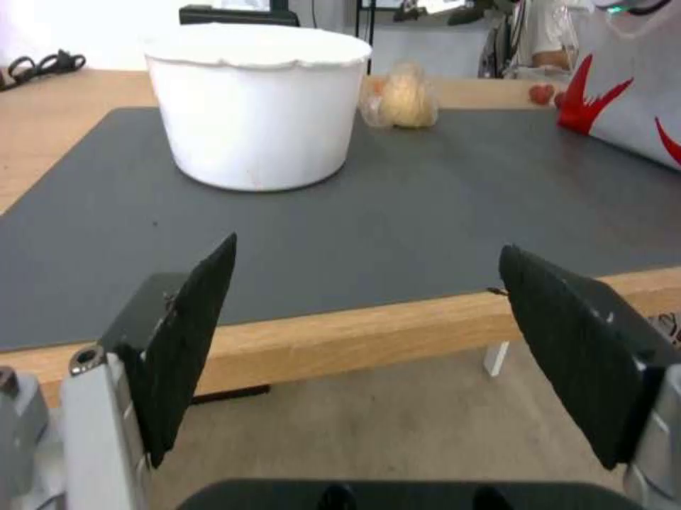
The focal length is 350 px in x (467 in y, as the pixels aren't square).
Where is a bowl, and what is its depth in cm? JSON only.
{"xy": [258, 105], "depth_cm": 27.7}
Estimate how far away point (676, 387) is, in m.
0.07
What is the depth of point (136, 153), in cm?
36.7
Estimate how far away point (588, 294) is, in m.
0.09
